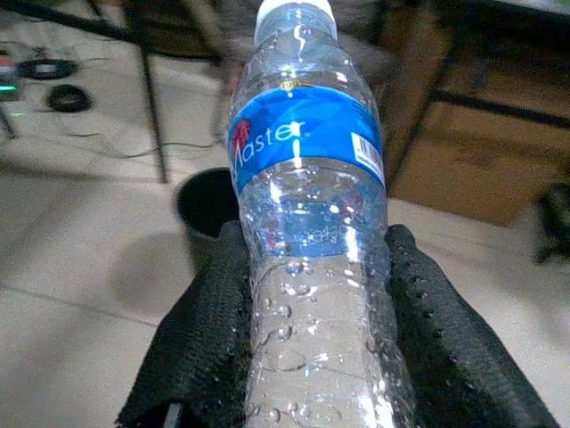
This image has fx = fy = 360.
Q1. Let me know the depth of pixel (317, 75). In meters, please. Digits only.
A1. 0.103

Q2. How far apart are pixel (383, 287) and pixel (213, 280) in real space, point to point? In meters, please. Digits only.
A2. 0.035

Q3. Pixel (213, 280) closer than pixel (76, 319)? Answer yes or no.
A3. Yes

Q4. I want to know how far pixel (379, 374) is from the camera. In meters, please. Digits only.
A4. 0.063

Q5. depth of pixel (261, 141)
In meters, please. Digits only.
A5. 0.091

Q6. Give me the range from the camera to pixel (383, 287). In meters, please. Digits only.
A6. 0.075

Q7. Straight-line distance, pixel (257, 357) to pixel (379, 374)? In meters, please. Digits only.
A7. 0.022

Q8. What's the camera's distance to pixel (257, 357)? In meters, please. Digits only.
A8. 0.066

